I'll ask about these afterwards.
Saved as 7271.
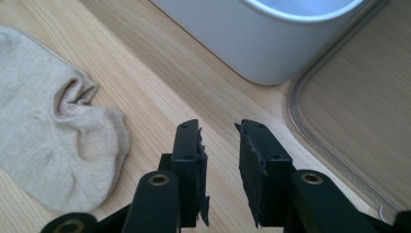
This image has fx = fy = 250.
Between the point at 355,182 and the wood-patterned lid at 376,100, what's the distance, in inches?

2.6 in

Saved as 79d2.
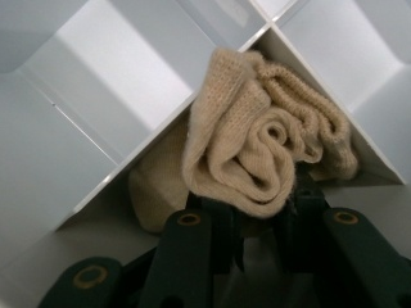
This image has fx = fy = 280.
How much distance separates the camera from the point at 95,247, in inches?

3.2 in

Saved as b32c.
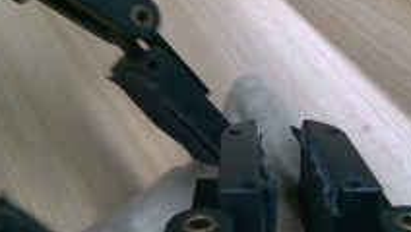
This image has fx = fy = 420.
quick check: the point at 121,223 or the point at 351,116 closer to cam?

the point at 121,223

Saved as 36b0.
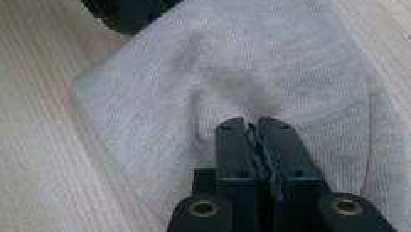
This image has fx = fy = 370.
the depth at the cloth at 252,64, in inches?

3.7 in

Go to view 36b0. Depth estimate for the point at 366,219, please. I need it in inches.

2.3 in

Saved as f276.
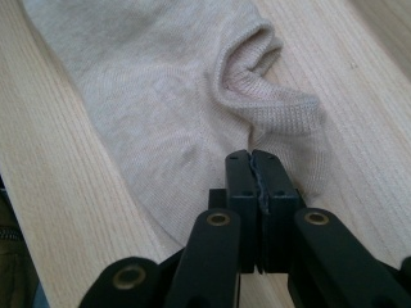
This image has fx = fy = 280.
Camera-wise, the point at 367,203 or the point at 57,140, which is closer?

the point at 367,203

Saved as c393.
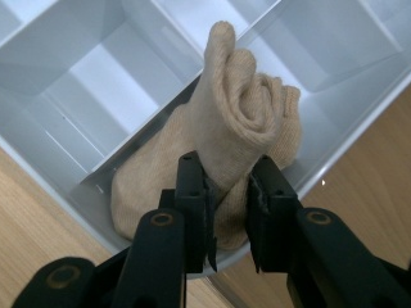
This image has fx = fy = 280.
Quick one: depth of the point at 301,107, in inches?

7.4 in

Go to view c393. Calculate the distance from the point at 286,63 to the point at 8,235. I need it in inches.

8.1 in

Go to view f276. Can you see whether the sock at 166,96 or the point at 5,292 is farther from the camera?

the point at 5,292

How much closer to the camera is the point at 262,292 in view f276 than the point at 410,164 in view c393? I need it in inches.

3.9 in

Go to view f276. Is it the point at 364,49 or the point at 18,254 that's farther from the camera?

the point at 18,254

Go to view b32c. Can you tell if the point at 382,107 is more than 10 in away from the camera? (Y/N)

N

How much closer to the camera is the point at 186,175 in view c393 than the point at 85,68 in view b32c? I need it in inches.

4.3 in

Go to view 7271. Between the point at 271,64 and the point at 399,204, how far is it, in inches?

4.9 in

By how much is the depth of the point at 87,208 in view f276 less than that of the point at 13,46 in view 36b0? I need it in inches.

1.0 in

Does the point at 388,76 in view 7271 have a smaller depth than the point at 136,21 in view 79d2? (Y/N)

N

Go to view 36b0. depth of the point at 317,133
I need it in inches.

3.5 in

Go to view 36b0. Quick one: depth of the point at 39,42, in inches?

5.7 in

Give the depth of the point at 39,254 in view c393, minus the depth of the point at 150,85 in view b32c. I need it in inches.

2.0 in

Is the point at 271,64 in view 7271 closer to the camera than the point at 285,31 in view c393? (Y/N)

Y

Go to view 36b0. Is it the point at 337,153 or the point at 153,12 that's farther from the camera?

the point at 153,12

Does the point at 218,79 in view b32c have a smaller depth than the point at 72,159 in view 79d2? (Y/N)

N

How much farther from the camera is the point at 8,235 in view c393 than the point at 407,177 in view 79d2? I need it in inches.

3.3 in

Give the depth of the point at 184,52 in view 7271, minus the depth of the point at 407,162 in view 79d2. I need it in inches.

4.7 in

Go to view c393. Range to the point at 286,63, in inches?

7.4 in

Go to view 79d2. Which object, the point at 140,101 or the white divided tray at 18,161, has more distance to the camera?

the point at 140,101

